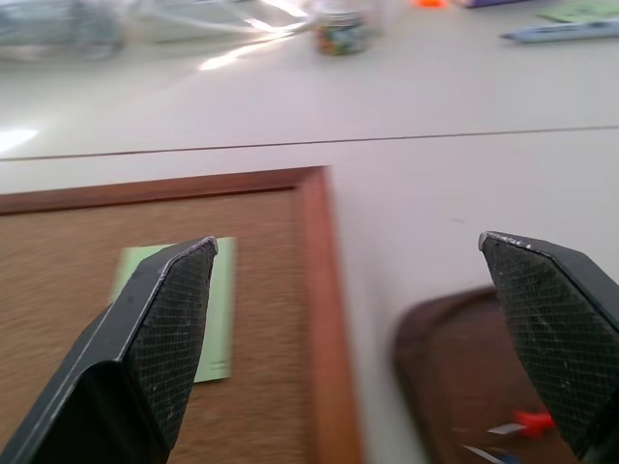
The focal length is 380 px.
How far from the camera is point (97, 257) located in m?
0.20

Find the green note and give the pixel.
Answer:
[218,309]

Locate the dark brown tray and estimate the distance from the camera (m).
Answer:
(435,367), 0.143 m

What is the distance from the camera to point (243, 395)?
0.463 feet

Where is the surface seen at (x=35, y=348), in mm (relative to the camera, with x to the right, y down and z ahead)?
(-115, 50, 161)

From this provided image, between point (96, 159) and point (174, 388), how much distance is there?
0.24 meters

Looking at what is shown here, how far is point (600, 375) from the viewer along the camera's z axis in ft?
0.20

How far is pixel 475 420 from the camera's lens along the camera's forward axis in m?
0.13

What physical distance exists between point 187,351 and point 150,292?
0.02 m

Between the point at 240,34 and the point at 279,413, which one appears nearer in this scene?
the point at 279,413

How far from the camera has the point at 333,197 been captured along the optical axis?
223mm

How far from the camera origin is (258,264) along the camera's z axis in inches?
7.28

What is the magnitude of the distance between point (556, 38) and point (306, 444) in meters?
0.41

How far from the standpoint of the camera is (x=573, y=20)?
365 mm

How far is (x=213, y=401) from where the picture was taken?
0.461ft

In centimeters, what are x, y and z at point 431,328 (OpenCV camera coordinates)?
(5.2, 4.0, 15.5)

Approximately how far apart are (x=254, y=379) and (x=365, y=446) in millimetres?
46

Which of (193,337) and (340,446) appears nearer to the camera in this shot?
(193,337)

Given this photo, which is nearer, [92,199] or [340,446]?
[340,446]
